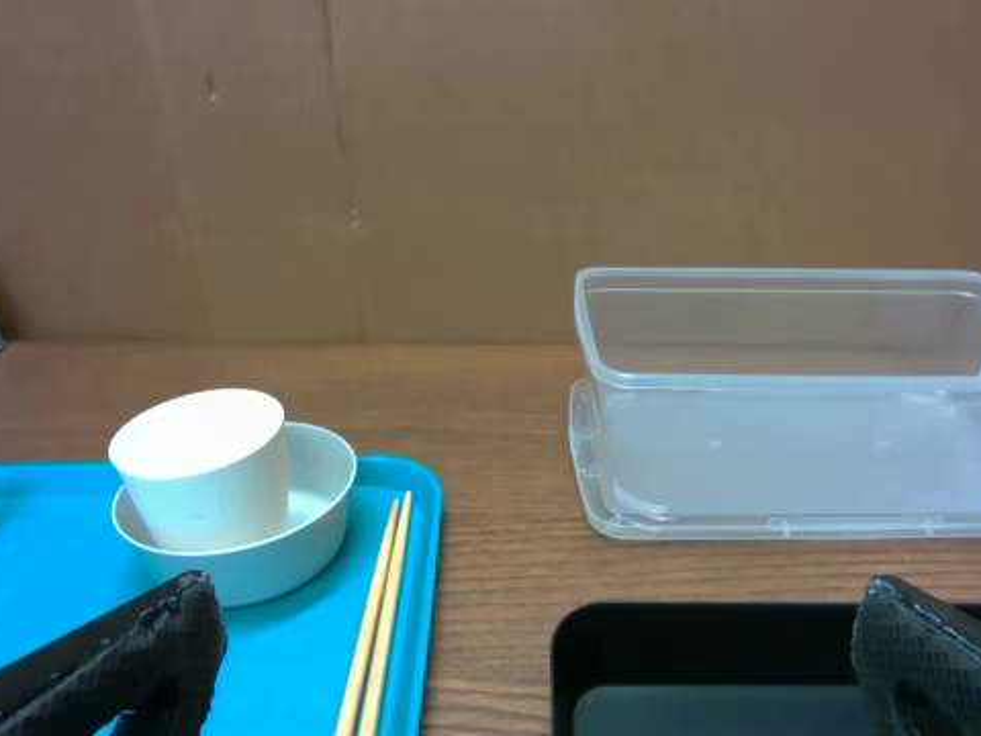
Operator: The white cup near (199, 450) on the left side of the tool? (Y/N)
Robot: Y
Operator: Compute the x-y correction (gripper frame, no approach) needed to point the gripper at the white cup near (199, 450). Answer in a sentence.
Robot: The in-plane displacement from the gripper axis to the white cup near (199, 450) amounts to 16.2 cm left and 9.6 cm down.
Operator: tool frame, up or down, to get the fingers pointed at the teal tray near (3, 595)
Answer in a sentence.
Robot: In gripper coordinates, the vertical direction toward the teal tray near (3, 595) is down.
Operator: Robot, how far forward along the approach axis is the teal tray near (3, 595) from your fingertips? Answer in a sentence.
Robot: Measured along the approach axis, the fingertips are short of the teal tray near (3, 595) by 18.5 cm.
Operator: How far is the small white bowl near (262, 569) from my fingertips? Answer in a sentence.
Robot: The small white bowl near (262, 569) sits 27.0 cm from the gripper's fingertips.
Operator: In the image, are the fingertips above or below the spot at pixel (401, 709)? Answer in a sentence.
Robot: In the image, the fingertips are above the spot at pixel (401, 709).
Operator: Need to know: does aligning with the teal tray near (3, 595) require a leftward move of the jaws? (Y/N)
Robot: Y
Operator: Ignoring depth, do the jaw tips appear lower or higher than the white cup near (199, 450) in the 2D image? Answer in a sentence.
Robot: In the 2D image, the jaw tips appear lower than the white cup near (199, 450).
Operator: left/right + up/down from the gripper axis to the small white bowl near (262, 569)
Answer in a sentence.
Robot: The alignment correction needed for the small white bowl near (262, 569) in the gripper's frame is 13.4 cm left and 15.2 cm down.
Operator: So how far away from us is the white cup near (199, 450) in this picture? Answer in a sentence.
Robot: Relative to the camera, the white cup near (199, 450) sits at a depth of 31.5 cm.
